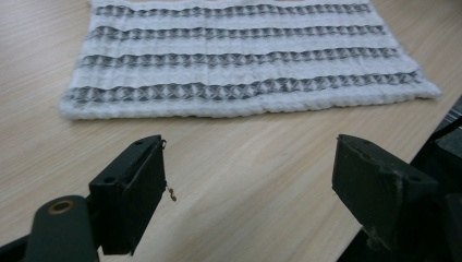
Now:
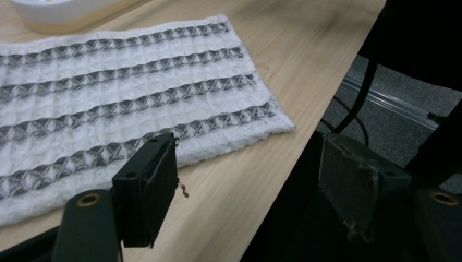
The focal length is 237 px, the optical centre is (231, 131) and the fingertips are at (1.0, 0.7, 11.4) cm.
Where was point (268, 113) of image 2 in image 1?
[414, 80]
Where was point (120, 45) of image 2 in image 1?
[280, 11]
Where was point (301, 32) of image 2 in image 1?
[437, 20]
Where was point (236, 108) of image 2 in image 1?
[386, 72]
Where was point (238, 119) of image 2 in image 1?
[387, 80]
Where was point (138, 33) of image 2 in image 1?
[293, 4]
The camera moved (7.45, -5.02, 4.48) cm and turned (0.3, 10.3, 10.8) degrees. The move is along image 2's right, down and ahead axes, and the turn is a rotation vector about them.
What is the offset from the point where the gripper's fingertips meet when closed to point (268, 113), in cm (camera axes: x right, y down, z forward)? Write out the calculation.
Match in image 1: (414, 80)
Lens distortion: small
With the camera's turn undone = (414, 80) rotated by (-0.3, -10.3, -10.8) degrees = (343, 60)
Disparity in x = 343 − 268 = 75 px
Pixels from centre = 343 − 231 = 112 px
Depth = (focal length × move right − pixels from centre × move ahead) / disparity = (237 × 7.45 − 112 × 4.48) / 75 = (1765.65 − 501.76) / 75 = 1263.89 / 75 = 16.9 cm
Right of the camera = (x − centre x) × depth / focal length = (268 − 231) × 16.9 / 237 = 2.6 cm
Down from the camera = (y − centre y) × depth / focal length = (113 − 131) × 16.9 / 237 = -1.3 cm
Offset = (right, down, depth) − fingertips = (2.6, -1.3, 16.9) − (1.0, 0.7, 11.4) = (1.6, -2.0, 5.5) cm
Would the fingertips close on that exact spot? no
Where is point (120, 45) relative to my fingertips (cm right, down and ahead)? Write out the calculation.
Match in image 1: (280, 11)
Lens distortion: small
With the camera's turn undone = (280, 11) rotated by (-0.3, -10.3, -10.8) degrees = (214, 11)
Disparity in x = 214 − 120 = 94 px
Pixels from centre = 214 − 231 = -17 px
Depth = (focal length × move right − pixels from centre × move ahead) / disparity = (237 × 7.45 − (-17) × 4.48) / 94 = (1765.65 − (-76.16)) / 94 = 1841.81 / 94 = 19.6 cm
Right of the camera = (x − centre x) × depth / focal length = (120 − 231) × 19.6 / 237 = -9.2 cm
Down from the camera = (y − centre y) × depth / focal length = (45 − 131) × 19.6 / 237 = -7.1 cm
Offset = (right, down, depth) − fingertips = (-9.2, -7.1, 19.6) − (1.0, 0.7, 11.4) = (-10.2, -7.8, 8.2) cm
Would the fingertips close on that exact spot? no
